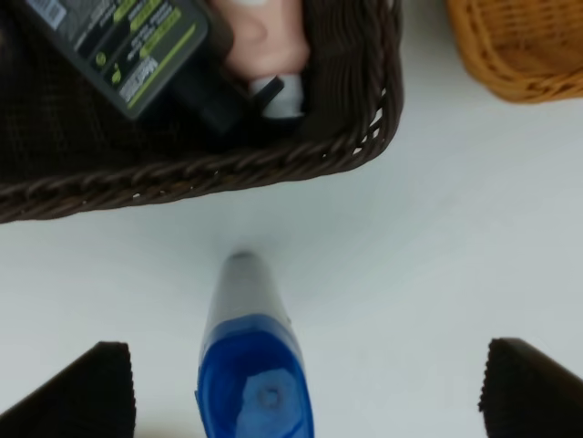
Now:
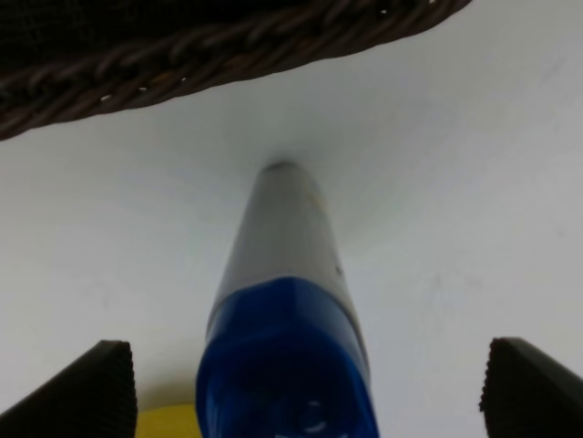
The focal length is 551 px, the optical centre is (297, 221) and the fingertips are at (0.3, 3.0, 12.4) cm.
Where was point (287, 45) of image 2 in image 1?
[262, 171]
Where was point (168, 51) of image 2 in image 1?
[183, 169]
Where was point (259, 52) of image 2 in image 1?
[243, 174]
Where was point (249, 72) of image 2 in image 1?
[236, 186]
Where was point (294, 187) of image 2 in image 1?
[252, 268]
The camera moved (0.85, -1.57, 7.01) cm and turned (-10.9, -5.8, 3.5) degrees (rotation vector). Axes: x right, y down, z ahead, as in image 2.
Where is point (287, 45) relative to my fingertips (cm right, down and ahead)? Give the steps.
Same point in image 1: (262, 171)
Lens distortion: small
With the camera's turn undone = (262, 171) rotated by (10.9, 5.8, -3.5) degrees = (311, 63)
Disparity in x = 311 - 287 = 24 px
Pixels from centre = 311 - 297 = 14 px
Depth = (focal length × move right - pixels from centre × move ahead) / disparity = (551 × 0.85 - 14 × 7.01) / 24 = (468.35 - 98.14) / 24 = 370.21 / 24 = 15.4 cm
Right of the camera = (x - centre x) × depth / focal length = (287 - 297) × 15.4 / 551 = -0.3 cm
Down from the camera = (y - centre y) × depth / focal length = (45 - 221) × 15.4 / 551 = -4.9 cm
From the fingertips = (right, down, depth) - fingertips = (-0.3, -4.9, 15.4) - (0.3, 3.0, 12.4) = (-0.6, -7.9, 3.0) cm
Between the fingers? no
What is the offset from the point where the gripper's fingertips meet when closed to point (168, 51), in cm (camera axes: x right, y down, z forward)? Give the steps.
Same point in image 1: (183, 169)
Lens distortion: small
With the camera's turn undone = (183, 169) rotated by (10.9, 5.8, -3.5) degrees = (231, 67)
Disparity in x = 231 - 168 = 63 px
Pixels from centre = 231 - 297 = -66 px
Depth = (focal length × move right - pixels from centre × move ahead) / disparity = (551 × 0.85 - (-66) × 7.01) / 63 = (468.35 - (-462.66)) / 63 = 931.01 / 63 = 14.8 cm
Right of the camera = (x - centre x) × depth / focal length = (168 - 297) × 14.8 / 551 = -3.5 cm
Down from the camera = (y - centre y) × depth / focal length = (51 - 221) × 14.8 / 551 = -4.6 cm
From the fingertips = (right, down, depth) - fingertips = (-3.5, -4.6, 14.8) - (0.3, 3.0, 12.4) = (-3.8, -7.6, 2.4) cm
Between the fingers? no
